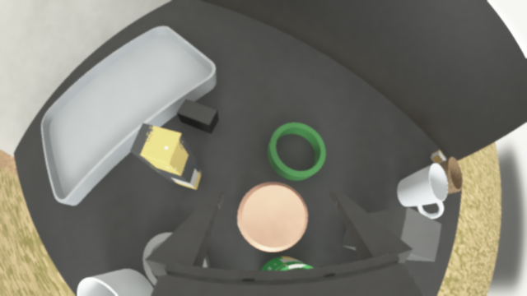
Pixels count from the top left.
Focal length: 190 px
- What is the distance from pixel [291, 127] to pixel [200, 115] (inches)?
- around 5.9 in
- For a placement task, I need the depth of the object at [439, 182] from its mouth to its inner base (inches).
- around 3.5 in
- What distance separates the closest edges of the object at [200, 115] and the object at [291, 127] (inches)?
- around 3.8 in
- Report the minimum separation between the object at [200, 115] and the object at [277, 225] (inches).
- around 5.0 in
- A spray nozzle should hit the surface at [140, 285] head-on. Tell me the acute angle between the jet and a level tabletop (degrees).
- around 2 degrees
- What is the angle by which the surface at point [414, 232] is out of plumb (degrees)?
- around 90 degrees
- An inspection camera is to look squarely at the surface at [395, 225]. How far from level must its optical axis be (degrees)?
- around 0 degrees
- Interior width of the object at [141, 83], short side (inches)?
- around 10.0 in
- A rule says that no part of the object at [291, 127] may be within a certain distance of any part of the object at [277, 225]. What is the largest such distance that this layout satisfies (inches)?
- around 1.8 in
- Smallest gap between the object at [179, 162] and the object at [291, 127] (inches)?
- around 4.3 in
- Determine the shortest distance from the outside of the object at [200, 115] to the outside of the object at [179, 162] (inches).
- around 2.5 in
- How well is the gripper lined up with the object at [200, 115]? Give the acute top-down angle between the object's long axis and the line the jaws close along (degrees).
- around 20 degrees
